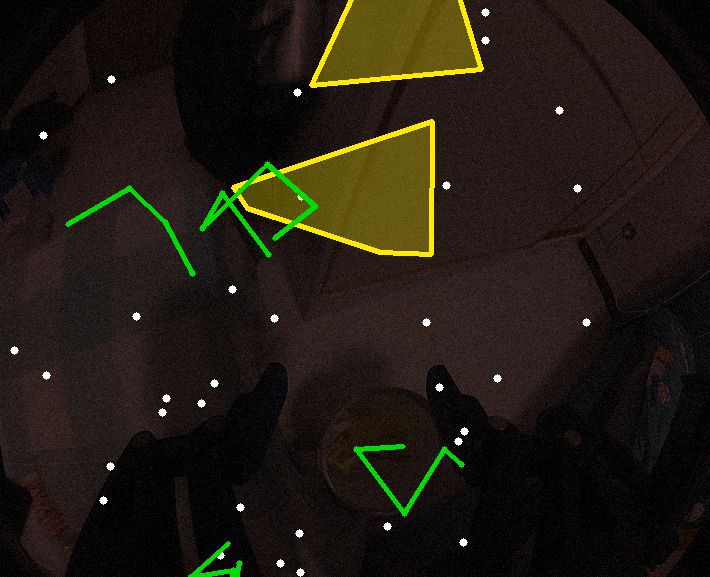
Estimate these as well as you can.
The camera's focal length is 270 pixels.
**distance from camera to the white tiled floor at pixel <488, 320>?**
785 mm

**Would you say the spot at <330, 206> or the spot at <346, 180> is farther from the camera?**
the spot at <330, 206>

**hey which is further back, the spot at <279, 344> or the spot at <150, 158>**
the spot at <150, 158>

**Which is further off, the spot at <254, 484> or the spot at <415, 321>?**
the spot at <415, 321>

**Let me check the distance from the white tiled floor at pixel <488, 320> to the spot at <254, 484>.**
809 mm

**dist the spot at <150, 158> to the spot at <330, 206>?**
947 mm

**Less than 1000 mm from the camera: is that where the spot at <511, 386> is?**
yes

